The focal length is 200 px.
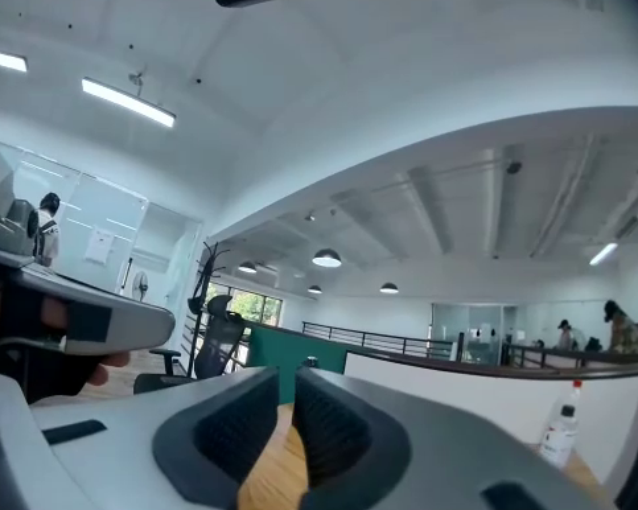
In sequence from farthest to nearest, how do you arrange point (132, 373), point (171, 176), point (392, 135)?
point (171, 176), point (132, 373), point (392, 135)

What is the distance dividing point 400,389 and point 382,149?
131.4 cm

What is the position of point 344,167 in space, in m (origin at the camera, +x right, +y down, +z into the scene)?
(0.192, -0.636, 1.406)

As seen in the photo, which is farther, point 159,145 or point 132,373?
point 159,145

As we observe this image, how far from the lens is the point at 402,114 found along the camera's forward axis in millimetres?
1205

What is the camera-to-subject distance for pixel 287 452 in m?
0.34

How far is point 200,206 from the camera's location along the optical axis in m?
3.01

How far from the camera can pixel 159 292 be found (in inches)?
142.60

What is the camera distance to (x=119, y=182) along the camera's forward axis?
2.00 meters

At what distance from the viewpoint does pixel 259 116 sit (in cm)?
247.0

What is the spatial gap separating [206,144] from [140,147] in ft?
3.66

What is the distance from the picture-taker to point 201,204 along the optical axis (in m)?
3.03

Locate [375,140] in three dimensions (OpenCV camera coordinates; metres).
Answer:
(0.405, -0.782, 1.284)

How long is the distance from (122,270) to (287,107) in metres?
3.22

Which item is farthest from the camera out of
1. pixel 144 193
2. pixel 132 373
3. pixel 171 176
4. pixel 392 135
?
pixel 171 176

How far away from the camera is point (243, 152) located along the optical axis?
10.094ft

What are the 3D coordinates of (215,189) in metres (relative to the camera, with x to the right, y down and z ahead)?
(-1.836, -1.231, 3.237)

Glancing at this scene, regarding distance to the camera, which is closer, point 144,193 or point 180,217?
point 144,193

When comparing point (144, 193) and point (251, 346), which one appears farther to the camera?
point (144, 193)

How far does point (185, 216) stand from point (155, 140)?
1409 mm

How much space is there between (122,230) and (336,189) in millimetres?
2956

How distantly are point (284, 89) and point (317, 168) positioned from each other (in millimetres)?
1496

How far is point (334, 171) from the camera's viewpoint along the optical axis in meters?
1.46
